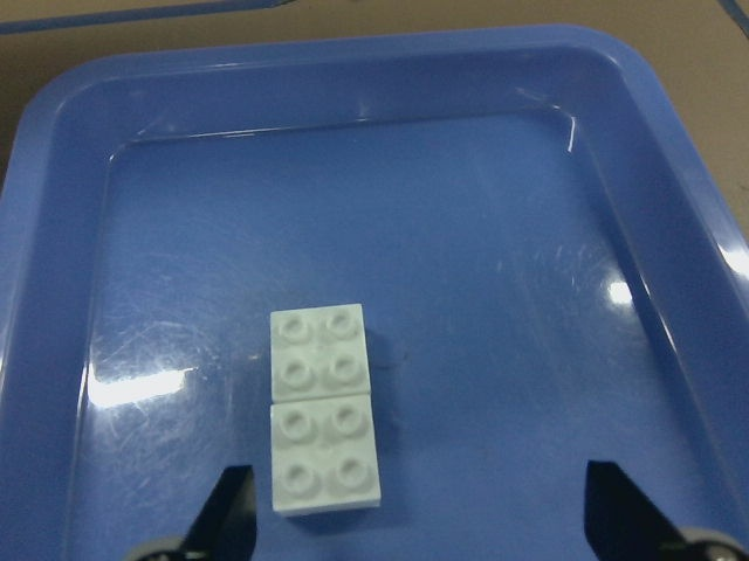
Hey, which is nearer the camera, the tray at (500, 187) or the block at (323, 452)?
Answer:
block
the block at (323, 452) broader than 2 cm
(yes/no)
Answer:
yes
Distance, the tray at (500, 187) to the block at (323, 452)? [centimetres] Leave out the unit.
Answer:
14.1
